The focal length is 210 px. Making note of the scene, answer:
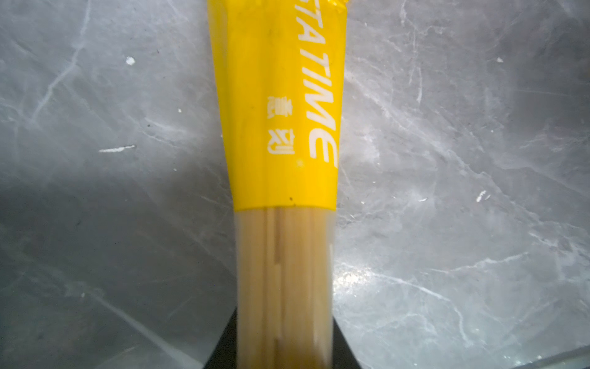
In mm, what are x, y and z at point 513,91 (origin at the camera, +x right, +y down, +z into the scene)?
(187, -75, 190)

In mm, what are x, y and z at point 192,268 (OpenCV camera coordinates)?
(-62, 47, 121)

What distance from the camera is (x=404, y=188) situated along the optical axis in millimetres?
159

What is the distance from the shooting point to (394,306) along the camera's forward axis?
149mm

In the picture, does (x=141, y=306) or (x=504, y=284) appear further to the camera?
(x=504, y=284)

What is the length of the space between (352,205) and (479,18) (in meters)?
0.192

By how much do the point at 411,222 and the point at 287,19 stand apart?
145 mm

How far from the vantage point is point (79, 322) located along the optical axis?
0.106 metres

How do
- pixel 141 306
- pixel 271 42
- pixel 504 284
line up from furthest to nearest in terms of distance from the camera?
pixel 504 284
pixel 141 306
pixel 271 42

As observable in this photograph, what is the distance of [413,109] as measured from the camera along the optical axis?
0.544 ft

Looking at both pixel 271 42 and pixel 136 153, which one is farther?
pixel 136 153

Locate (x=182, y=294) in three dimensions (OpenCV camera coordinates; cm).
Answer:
(-6.7, 6.1, 11.9)

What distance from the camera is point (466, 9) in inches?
7.32

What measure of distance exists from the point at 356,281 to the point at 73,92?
0.207m

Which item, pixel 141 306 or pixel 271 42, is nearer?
pixel 271 42

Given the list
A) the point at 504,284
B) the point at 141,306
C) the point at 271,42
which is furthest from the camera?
the point at 504,284

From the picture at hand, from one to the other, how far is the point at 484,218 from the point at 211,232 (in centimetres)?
20.6

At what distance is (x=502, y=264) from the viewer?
6.80 inches

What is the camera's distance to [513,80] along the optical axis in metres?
0.191

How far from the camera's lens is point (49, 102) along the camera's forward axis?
11.1 centimetres

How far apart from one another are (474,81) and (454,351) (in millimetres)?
198

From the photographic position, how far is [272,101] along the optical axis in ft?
0.276

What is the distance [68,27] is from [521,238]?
348 millimetres
